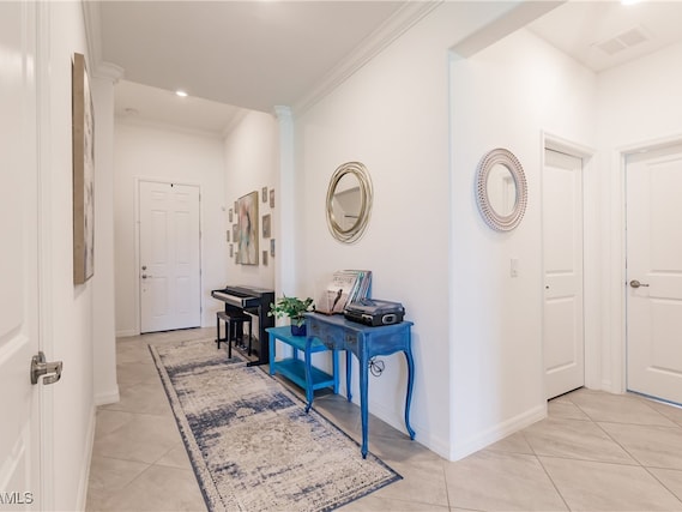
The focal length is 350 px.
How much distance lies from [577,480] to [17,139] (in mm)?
2615

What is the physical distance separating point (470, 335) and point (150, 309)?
15.2ft

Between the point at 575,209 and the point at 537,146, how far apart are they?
0.87m

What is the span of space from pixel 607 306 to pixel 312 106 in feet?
10.4

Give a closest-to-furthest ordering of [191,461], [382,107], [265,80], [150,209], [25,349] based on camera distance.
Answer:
[25,349] < [191,461] < [382,107] < [265,80] < [150,209]

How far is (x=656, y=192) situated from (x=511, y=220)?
150cm

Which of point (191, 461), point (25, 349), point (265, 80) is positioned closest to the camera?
point (25, 349)

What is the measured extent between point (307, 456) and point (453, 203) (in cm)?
168

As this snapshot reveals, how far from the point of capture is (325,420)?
246cm

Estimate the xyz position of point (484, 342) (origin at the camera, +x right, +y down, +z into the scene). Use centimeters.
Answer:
(88, 53, 216)

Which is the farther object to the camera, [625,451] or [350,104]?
[350,104]

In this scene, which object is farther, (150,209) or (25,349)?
(150,209)

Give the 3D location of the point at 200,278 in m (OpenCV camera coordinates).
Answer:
(-2.24, 0.36, 5.48)

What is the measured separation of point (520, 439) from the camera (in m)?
2.22

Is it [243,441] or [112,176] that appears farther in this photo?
[112,176]

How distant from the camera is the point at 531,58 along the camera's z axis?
2.50 meters

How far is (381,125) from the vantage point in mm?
2453

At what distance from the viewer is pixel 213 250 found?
559 centimetres

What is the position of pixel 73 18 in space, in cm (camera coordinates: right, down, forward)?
(-118, -105, 151)

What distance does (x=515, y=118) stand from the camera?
235 centimetres

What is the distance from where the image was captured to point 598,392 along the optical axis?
9.78ft

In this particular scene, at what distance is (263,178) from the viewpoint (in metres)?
4.41

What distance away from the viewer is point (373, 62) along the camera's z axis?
2524 mm
